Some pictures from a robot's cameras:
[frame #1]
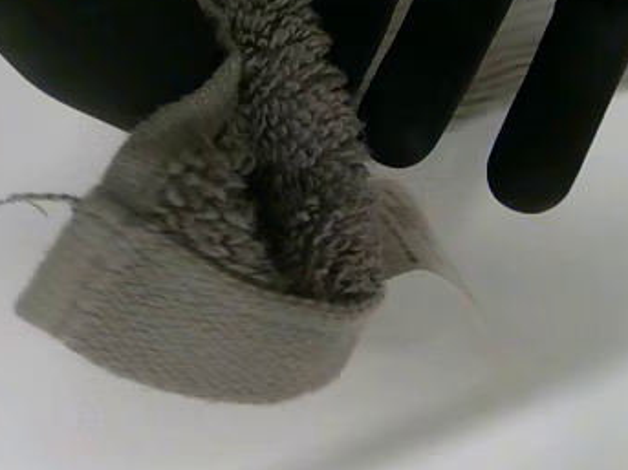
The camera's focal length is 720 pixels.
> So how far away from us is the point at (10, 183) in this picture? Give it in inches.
7.2 inches
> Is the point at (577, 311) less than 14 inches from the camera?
yes
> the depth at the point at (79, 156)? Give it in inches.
7.2 inches
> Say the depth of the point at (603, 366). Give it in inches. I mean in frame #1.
8.5 inches
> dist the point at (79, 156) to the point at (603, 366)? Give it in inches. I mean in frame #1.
6.3 inches
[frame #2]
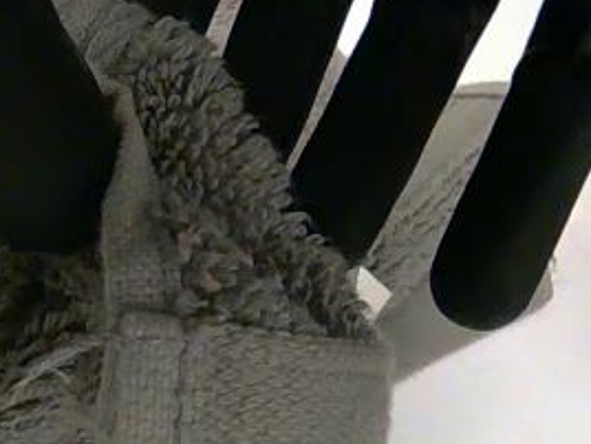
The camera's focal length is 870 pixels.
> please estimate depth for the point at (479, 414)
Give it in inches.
8.6 inches
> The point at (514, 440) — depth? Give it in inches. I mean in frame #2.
8.7 inches
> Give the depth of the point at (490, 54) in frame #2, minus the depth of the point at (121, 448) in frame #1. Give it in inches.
5.5 inches
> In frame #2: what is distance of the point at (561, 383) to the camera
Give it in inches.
9.5 inches
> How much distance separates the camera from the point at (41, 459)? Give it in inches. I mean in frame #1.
7.5 inches
